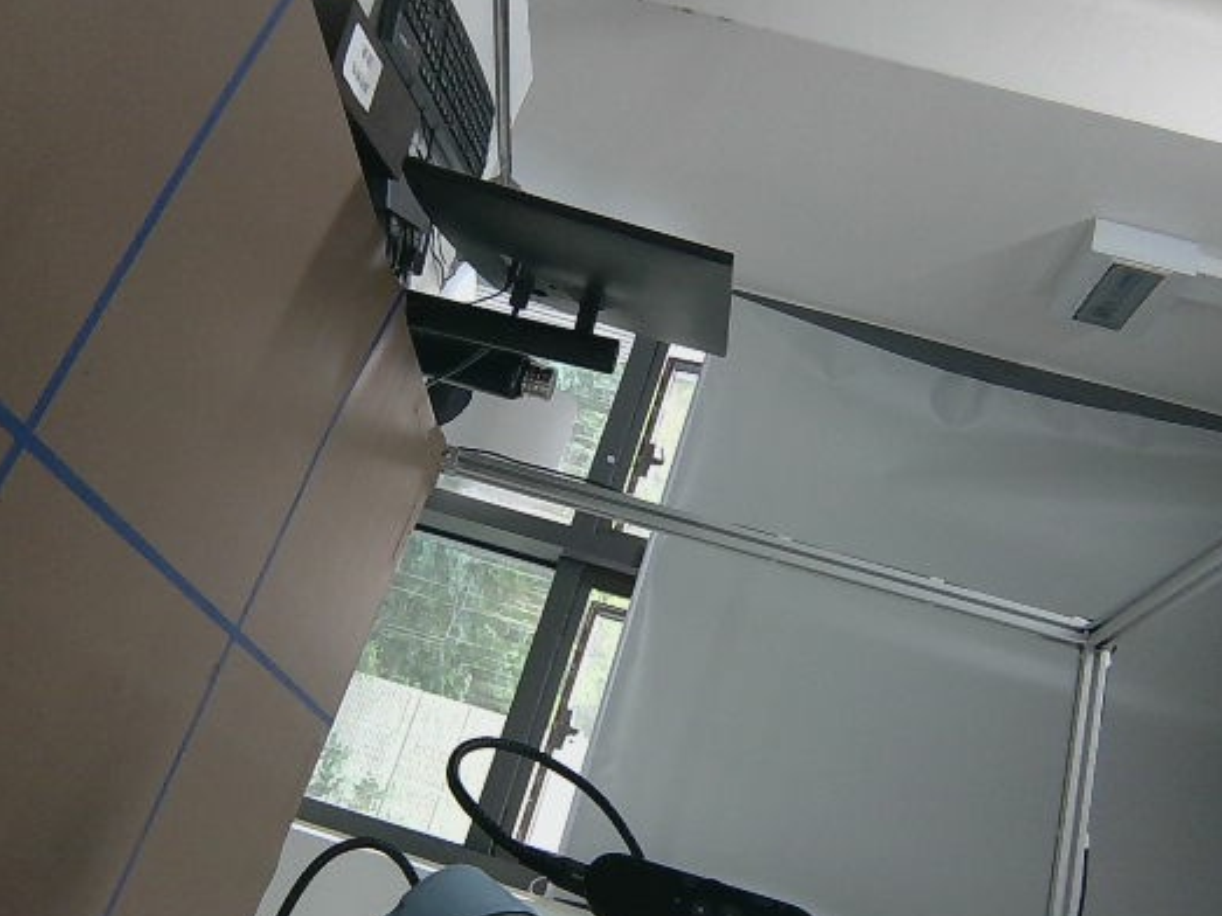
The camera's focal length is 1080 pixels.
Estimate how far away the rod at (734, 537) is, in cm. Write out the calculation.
True size ≈ 88.0 cm
Edge pixels: (445, 456), (1086, 636)
Size in pixels = √((1086 - 445)² + (636 - 456)²) = 666 px
Depth = focal length × true size / size in pixels = 1080 × 88.0 / 666 = 142.7 cm
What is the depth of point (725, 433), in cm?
298.9
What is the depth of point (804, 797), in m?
2.616
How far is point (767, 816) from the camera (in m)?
2.602
